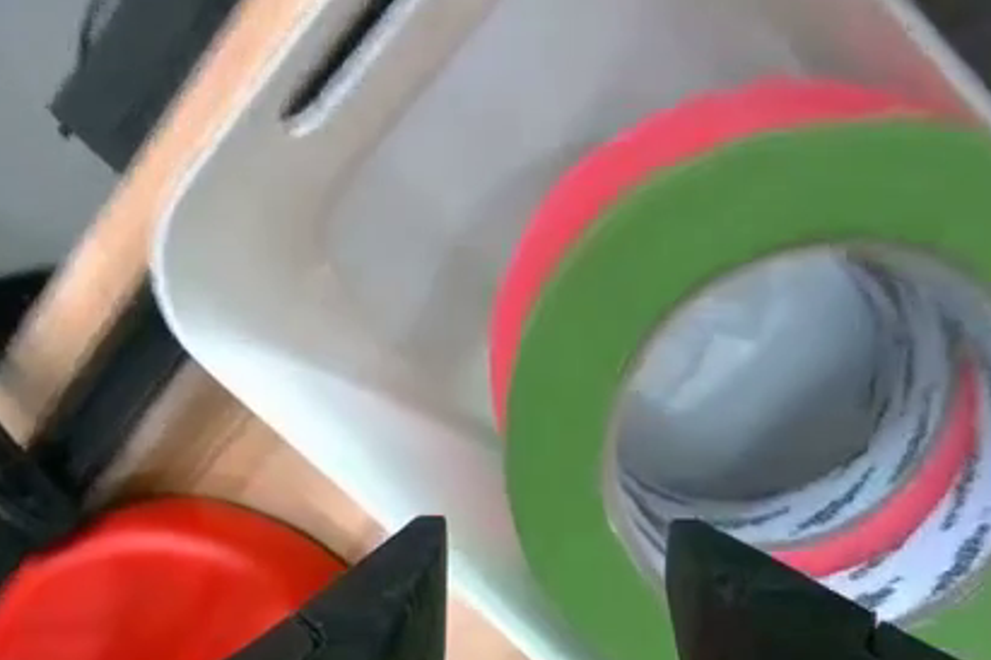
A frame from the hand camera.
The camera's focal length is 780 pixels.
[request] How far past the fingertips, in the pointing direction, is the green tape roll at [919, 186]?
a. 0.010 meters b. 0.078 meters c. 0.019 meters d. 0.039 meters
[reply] d
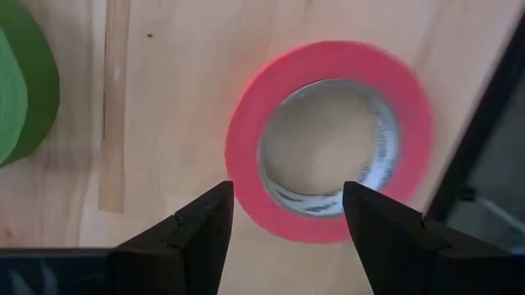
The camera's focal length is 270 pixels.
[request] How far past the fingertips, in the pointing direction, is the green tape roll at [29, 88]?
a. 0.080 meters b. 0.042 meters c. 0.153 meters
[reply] b
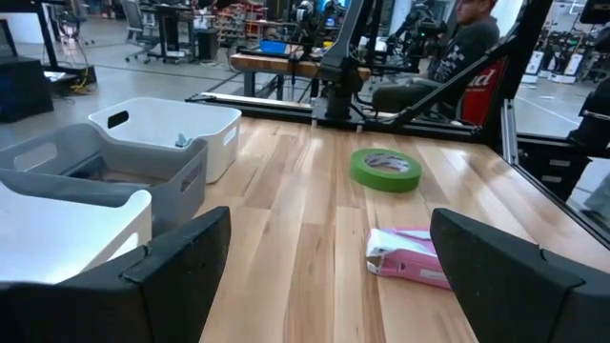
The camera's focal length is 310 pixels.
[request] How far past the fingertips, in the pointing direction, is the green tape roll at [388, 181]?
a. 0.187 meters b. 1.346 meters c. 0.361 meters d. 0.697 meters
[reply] c
